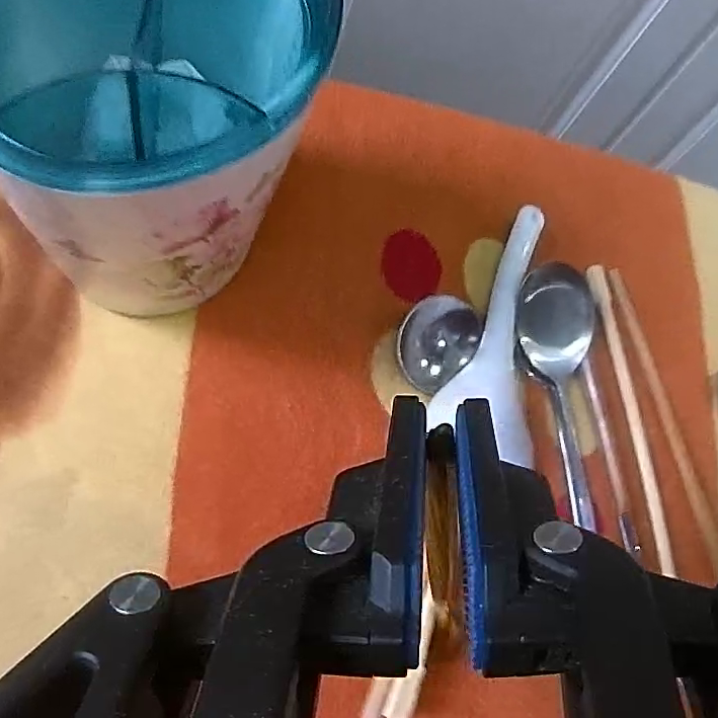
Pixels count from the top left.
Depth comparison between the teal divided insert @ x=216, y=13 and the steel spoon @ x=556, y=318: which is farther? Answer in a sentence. The steel spoon is deeper.
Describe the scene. A black gripper reaches over a colourful cloth where spoons and thin sticks are laid out. A floral container with a teal divided interior stands to the left. A pale grooved panel is visible behind.
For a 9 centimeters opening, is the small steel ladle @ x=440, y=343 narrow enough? Yep
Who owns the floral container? Can't tell from the photo.
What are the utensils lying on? An orange and yellow patterned cloth.
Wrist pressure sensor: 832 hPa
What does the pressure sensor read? The wrist pressure sensor reads 832 hPa.
